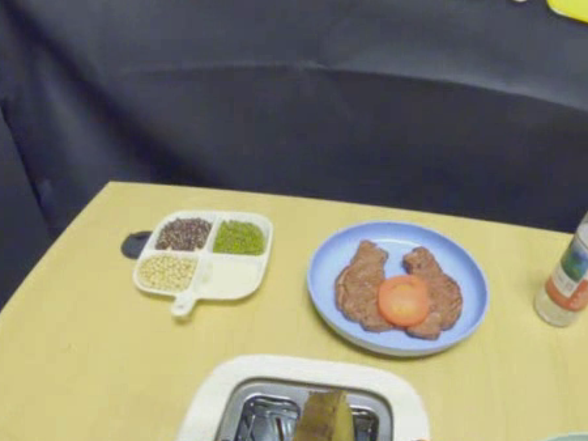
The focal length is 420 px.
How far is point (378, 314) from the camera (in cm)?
43.8
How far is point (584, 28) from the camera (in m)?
0.465
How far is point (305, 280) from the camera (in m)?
0.491
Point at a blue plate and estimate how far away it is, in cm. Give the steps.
Pixel: (396, 237)
Edges: (309, 289), (488, 289)
Apparent span = 488 − 309 = 179 px
Physical span ≈ 20.9 cm
Distance = focal length × physical span ÷ apparent span = 420 × 20.9 ÷ 179 = 49.0 cm
